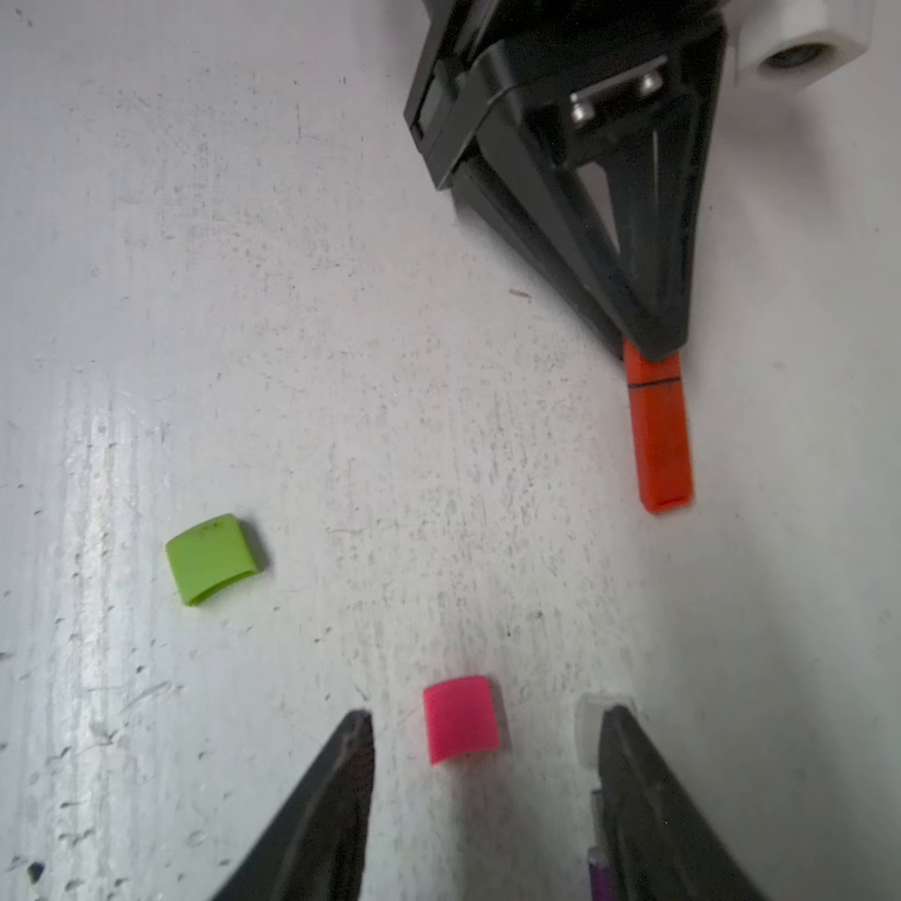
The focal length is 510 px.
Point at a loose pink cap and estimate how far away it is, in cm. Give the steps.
Position in the image: (462, 718)
Opposite edges: (426, 724), (493, 713)
Size in the image = sqrt((493 - 426)^2 + (724 - 713)^2) = 68 px
Actual size: about 1.8 cm
Distance = focal length * actual size / size in the image = 510 * 1.8 / 68 = 13.5 cm
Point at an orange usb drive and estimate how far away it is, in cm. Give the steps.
Position in the image: (660, 436)
Opposite edges: (632, 429), (687, 424)
Size in the image = sqrt((687 - 632)^2 + (429 - 424)^2) = 55 px
Actual size: about 1.8 cm
Distance = focal length * actual size / size in the image = 510 * 1.8 / 55 = 16.7 cm
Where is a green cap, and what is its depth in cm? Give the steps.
Position in the image: (213, 557)
Opposite edges: (195, 525), (222, 587)
Size in the image = sqrt((222 - 195)^2 + (587 - 525)^2) = 68 px
Actual size: about 1.7 cm
Distance = focal length * actual size / size in the image = 510 * 1.7 / 68 = 12.8 cm
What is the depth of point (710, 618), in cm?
16.3
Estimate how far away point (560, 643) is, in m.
0.15
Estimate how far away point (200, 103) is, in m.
0.19
